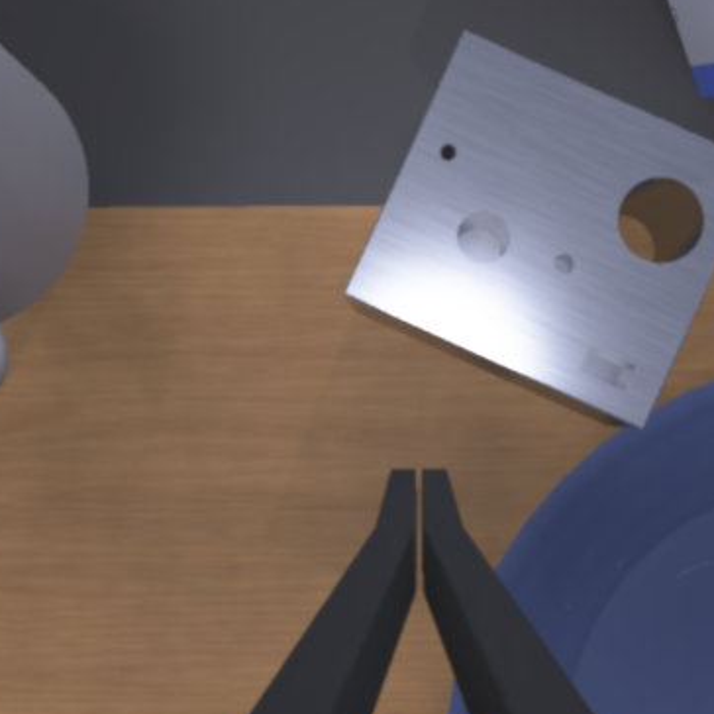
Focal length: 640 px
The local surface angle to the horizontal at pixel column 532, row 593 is 24 deg.
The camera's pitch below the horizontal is 84 deg.
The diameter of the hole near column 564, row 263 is 5 millimetres.
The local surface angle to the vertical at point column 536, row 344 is 90 deg.
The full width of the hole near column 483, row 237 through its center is 14 millimetres.
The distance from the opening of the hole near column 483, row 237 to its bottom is 18 millimetres.
